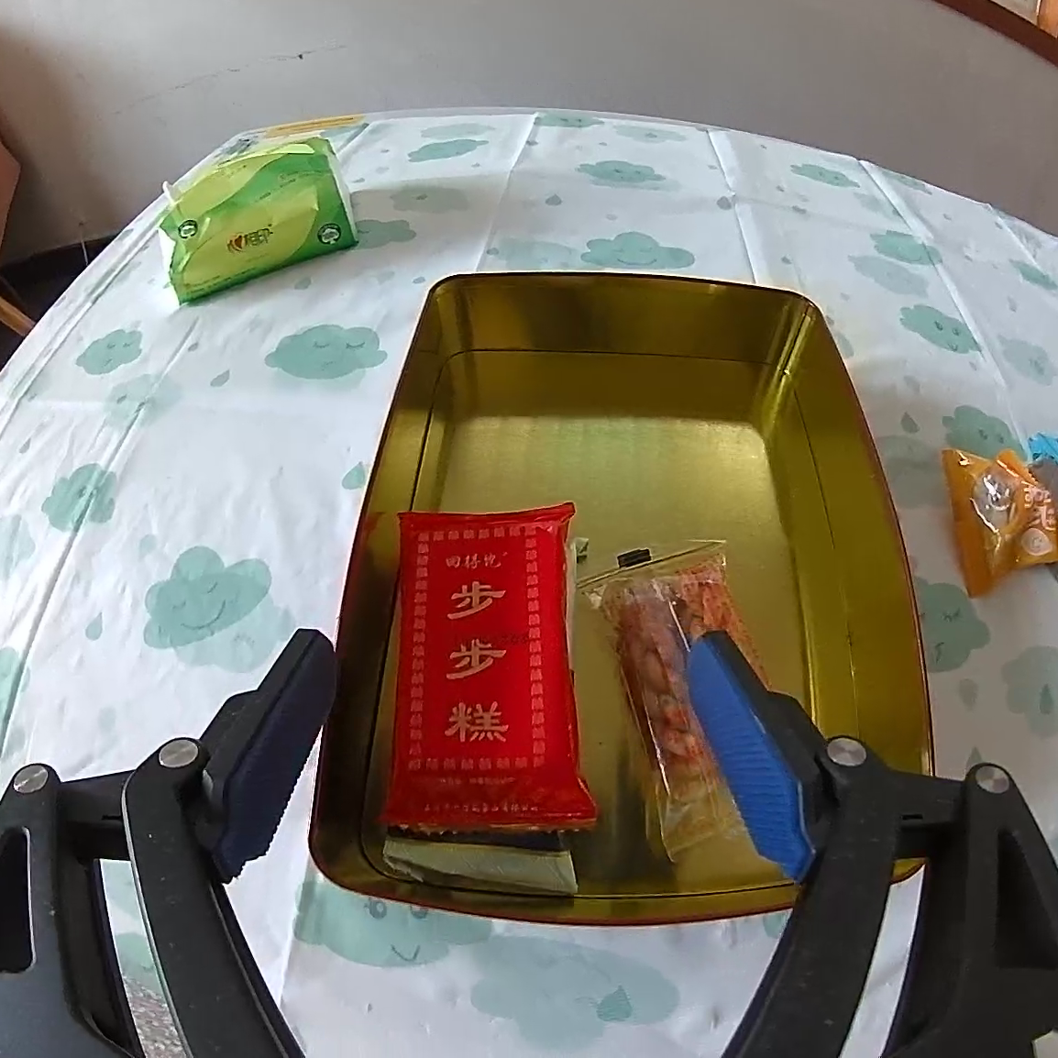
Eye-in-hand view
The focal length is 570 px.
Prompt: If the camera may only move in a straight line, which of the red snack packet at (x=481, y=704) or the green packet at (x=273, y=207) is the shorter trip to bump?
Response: the red snack packet

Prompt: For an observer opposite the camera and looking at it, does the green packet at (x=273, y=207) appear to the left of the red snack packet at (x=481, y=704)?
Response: no

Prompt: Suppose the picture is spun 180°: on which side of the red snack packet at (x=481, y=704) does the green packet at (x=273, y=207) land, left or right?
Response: right

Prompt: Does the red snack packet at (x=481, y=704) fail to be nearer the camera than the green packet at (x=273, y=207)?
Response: no

